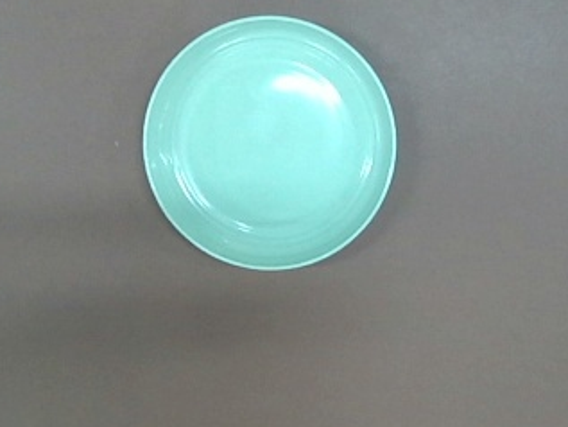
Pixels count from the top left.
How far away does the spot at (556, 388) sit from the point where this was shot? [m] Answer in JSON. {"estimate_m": 0.579}
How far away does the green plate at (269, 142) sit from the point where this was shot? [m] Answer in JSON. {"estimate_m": 0.563}
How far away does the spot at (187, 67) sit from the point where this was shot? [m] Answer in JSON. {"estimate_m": 0.547}
